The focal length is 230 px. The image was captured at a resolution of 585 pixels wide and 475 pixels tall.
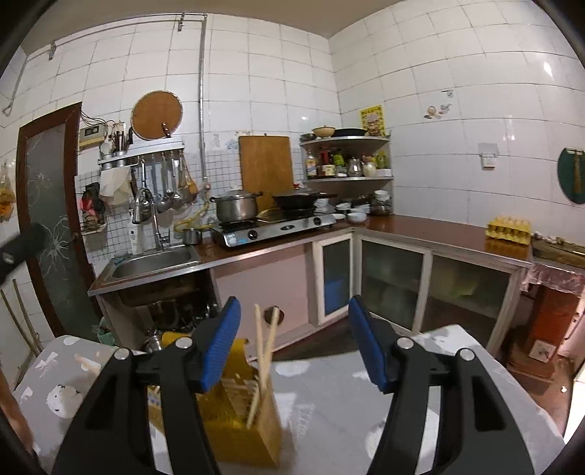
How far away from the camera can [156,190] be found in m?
1.213

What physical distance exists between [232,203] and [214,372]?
1.183m

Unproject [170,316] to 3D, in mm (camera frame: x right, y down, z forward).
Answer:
(-764, 480, 1195)

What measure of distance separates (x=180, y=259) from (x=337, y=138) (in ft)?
4.503

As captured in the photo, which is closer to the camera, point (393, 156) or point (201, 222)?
point (201, 222)

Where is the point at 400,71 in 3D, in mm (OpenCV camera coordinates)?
(870, -1366, 1283)

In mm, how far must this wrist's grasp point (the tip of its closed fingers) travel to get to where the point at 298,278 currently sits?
1221

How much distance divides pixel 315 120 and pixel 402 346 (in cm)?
208.8

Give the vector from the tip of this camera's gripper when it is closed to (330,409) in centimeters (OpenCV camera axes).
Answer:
(5.4, 21.1, 12.9)

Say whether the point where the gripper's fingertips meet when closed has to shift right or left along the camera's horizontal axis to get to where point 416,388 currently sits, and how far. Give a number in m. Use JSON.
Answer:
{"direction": "right", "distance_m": 0.037}

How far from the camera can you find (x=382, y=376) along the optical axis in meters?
0.063

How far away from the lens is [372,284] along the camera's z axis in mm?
1426

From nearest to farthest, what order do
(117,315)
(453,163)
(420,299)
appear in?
(117,315)
(420,299)
(453,163)

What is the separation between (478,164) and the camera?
41.29 inches

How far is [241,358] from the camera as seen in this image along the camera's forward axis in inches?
8.17

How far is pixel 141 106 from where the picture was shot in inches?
41.17

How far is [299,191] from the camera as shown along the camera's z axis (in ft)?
4.662

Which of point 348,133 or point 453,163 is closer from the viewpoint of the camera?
point 453,163

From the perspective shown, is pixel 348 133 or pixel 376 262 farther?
pixel 348 133

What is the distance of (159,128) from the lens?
1.161 m

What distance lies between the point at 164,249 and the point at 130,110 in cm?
98.8

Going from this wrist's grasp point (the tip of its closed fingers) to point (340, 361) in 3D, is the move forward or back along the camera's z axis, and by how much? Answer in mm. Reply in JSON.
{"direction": "forward", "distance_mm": 224}

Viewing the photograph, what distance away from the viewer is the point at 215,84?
4.279 feet

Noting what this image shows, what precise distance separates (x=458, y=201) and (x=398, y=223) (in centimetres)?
49.3

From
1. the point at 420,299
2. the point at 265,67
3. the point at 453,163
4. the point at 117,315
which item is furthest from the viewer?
the point at 265,67

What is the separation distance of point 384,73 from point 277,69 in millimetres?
924

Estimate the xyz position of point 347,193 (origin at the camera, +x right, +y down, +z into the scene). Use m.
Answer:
(0.488, -0.418, 1.980)
